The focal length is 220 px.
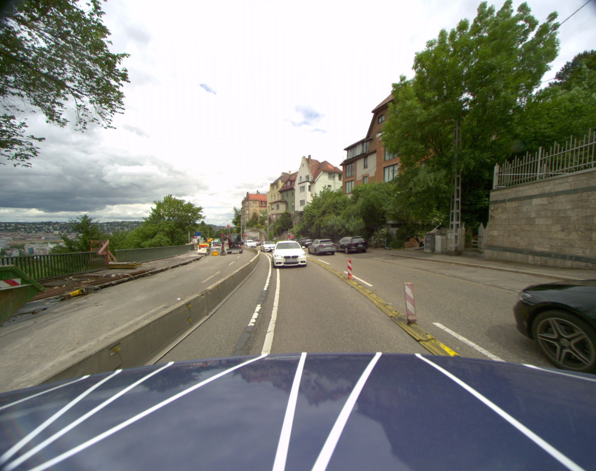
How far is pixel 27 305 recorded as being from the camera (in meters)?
4.91

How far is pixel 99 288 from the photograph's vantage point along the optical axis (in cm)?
862

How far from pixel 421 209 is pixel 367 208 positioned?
7.54 metres

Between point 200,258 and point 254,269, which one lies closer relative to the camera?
point 254,269

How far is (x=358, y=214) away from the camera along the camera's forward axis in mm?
26676

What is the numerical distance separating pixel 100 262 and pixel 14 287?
8.93 metres

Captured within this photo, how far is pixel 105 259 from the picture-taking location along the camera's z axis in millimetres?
12643

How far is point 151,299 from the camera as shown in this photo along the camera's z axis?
271 inches

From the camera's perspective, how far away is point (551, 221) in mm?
7721

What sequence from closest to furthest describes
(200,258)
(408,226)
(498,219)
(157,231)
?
(498,219)
(408,226)
(200,258)
(157,231)

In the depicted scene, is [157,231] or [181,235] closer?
[157,231]

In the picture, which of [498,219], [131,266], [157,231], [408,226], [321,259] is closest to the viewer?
[498,219]

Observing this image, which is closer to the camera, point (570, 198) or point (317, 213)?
point (570, 198)

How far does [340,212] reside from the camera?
32.8 metres

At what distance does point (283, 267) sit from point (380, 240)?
12875 mm

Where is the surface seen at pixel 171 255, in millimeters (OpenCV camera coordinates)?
(-12426, 1985, 22306)

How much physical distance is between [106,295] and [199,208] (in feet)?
107

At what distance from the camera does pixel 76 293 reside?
710cm

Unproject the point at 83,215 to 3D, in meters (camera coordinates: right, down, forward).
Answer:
(-29.01, -2.68, 31.19)

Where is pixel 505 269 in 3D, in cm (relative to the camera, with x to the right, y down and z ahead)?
(815, 132, 837)

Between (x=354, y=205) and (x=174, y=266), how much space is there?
21.9m

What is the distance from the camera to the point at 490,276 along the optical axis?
754 centimetres

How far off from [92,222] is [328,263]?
3559cm
